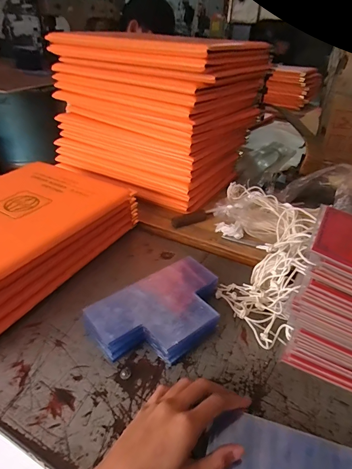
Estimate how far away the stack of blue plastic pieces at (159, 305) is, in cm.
39.6
